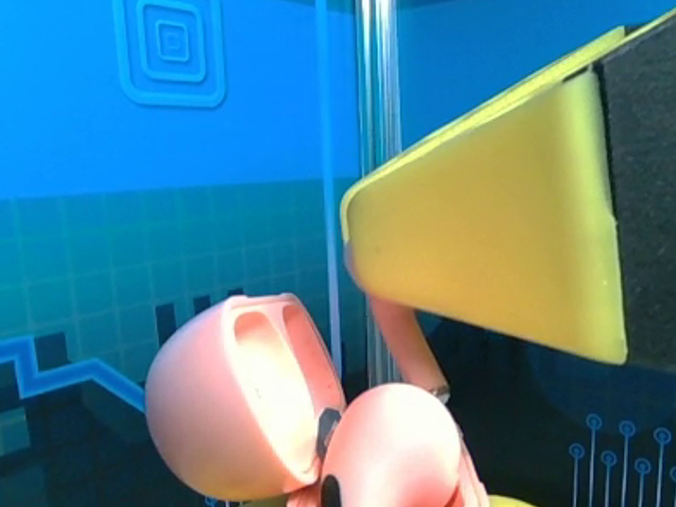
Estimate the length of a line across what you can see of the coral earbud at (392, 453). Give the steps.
Physical size ≈ 1.4 cm
Endpoints: (326, 453), (461, 453)
Size in the image = 461 - 326 = 135 px
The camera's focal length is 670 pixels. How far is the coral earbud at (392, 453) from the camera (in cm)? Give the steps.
Distance from the camera = focal length * physical size / size in the image = 670 * 1.4 / 135 = 6.9 cm
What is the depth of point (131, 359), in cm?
60.5
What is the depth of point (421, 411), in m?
0.07
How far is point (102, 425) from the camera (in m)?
0.59
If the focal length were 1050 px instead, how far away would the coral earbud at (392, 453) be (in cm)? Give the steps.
Distance from the camera = focal length * physical size / size in the image = 1050 * 1.4 / 135 = 10.9 cm
